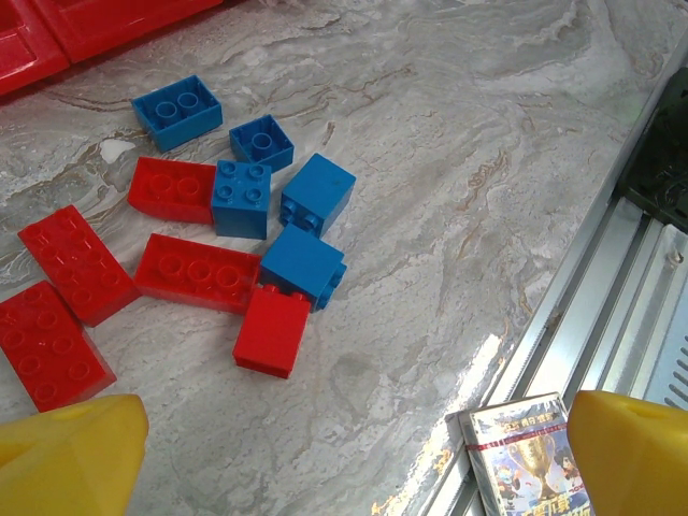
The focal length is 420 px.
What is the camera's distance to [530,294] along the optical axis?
296mm

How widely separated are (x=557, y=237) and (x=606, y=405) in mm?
269

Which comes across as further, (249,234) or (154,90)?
(154,90)

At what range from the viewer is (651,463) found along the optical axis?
0.068m

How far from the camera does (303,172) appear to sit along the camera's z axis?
26.4cm

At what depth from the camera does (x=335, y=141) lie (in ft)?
1.044

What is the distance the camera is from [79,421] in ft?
0.248

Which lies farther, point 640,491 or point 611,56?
point 611,56

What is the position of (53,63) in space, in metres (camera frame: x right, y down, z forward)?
(-0.189, -0.124, 0.265)

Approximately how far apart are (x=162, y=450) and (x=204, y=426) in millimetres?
23

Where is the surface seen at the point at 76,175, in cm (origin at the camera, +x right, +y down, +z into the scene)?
(-17.5, -5.3, 26.9)

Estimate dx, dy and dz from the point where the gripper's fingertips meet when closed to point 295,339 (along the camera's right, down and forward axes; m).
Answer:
(-0.030, 0.007, 0.129)

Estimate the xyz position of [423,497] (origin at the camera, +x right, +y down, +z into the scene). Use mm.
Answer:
(41, 132, 232)

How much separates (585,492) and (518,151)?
0.249 meters

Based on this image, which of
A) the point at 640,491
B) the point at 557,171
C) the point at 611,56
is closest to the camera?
the point at 640,491

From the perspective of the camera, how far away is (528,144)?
35.4 cm

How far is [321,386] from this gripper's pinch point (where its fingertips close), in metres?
0.158

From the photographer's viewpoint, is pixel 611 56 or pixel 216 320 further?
pixel 611 56

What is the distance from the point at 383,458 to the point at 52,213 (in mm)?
246

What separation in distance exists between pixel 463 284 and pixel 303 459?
15.1 cm

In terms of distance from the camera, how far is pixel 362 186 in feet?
1.004

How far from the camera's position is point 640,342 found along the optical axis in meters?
0.297

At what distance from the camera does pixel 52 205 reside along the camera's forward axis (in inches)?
10.16

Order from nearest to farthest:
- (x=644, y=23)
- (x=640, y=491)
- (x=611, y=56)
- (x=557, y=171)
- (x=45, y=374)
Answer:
(x=640, y=491) < (x=45, y=374) < (x=557, y=171) < (x=611, y=56) < (x=644, y=23)

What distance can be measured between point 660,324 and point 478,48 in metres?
0.281

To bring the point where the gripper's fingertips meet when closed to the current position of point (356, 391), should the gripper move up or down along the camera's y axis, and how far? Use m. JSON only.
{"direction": "down", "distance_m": 0.043}

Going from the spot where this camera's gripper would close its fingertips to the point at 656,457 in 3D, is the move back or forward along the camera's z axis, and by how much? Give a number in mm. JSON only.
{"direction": "back", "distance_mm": 26}
